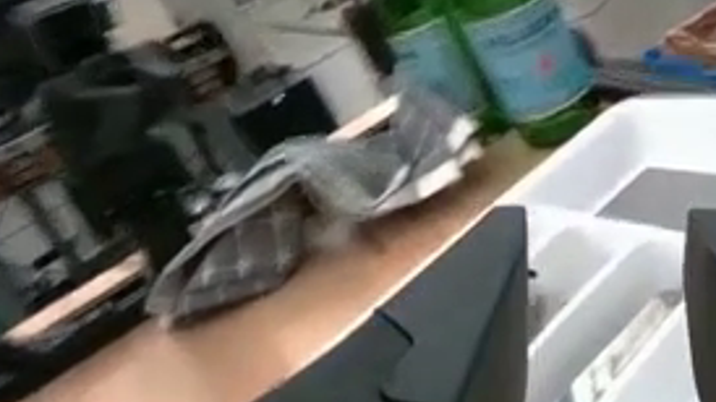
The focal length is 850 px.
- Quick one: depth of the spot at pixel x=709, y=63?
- 222.8 centimetres
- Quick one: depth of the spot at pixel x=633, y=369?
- 36.5 centimetres
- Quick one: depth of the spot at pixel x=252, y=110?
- 274.9 centimetres
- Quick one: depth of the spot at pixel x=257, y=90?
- 293.7 centimetres
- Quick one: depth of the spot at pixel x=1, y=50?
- 67.1 centimetres
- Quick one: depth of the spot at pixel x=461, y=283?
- 8.2 centimetres
